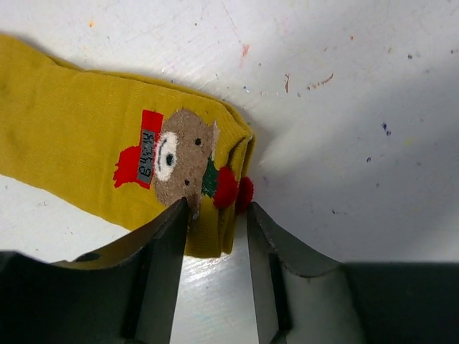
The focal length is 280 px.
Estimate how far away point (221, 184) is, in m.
0.128
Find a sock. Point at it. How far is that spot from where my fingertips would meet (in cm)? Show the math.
Where the fingertips would meet: at (217, 207), depth ≈ 14.9 cm
Sock: at (122, 145), depth ≈ 15.5 cm
Ahead = object depth - fingertip depth = 15.5 - 14.9 = 0.6 cm
Right of the fingertips ≈ -5.3 cm
Down from the fingertips ≈ -3.4 cm
Distance = √(ahead² + right² + down²) = √(0.6² + (-5.3)² + (-3.4)²) = 6.3 cm
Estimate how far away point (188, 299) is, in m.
0.172
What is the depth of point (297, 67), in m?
0.138
